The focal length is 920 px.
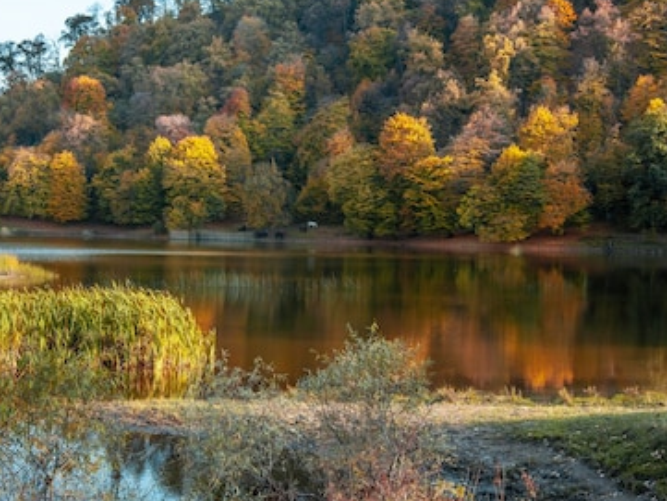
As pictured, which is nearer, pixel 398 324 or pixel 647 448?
pixel 647 448

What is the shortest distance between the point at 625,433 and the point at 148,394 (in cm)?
953

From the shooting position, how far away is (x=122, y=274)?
136 feet

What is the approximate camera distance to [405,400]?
11.1m

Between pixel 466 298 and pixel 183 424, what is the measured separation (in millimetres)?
24026

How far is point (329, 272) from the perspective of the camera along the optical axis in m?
47.3

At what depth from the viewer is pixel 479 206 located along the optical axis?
72.7m

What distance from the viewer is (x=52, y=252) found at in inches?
2259

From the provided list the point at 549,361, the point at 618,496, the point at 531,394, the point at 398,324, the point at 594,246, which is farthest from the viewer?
the point at 594,246

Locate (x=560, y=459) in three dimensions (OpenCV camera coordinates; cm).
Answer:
(307, 282, 1267)

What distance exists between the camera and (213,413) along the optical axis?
11.8 m

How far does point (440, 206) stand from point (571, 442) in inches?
2521

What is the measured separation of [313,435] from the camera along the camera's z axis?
12.4 m

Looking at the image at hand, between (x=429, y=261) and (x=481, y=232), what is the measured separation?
14.6 metres

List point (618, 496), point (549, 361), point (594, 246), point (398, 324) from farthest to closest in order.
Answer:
point (594, 246) → point (398, 324) → point (549, 361) → point (618, 496)

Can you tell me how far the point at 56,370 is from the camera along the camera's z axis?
9.22m

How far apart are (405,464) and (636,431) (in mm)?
5101

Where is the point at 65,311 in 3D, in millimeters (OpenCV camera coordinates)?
(-5802, 1318, 19904)

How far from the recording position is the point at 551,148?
73.5m

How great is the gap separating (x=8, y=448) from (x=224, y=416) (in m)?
3.29

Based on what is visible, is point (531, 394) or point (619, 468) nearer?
point (619, 468)

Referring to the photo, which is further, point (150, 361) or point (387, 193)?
point (387, 193)

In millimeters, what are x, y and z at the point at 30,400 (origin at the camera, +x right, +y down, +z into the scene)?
(-2989, 1474, 9091)
